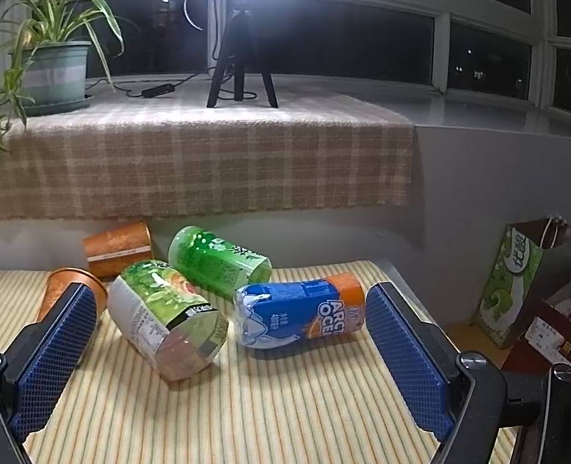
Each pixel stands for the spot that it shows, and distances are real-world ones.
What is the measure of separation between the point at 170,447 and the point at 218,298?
20.0 centimetres

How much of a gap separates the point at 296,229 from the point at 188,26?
2.938 feet

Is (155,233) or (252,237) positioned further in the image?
(252,237)

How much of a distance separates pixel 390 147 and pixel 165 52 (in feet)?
2.98

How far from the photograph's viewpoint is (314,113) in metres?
0.49

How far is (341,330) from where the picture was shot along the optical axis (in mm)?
364

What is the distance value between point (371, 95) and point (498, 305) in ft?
2.90

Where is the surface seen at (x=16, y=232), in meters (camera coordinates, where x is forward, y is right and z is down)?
(0.432, -0.394, 0.013)

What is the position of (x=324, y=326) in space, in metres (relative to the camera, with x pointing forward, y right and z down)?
(0.352, 0.040, 0.094)

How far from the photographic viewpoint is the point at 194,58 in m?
1.09

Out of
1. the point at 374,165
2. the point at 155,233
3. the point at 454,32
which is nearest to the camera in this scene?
the point at 155,233

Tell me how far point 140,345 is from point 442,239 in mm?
547

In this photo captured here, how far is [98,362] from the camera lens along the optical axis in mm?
310

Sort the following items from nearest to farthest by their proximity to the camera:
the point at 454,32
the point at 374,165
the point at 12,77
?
the point at 12,77 < the point at 374,165 < the point at 454,32

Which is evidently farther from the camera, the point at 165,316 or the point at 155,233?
the point at 155,233

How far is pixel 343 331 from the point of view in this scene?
1.204ft

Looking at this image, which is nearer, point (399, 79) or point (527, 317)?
point (527, 317)

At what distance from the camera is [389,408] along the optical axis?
299mm

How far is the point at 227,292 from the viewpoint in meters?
0.40

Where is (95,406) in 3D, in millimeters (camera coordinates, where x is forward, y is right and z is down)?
(263, -159, 161)

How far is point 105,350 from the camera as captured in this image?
12.85 inches

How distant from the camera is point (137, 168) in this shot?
1.417 ft

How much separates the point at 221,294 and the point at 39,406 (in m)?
0.34
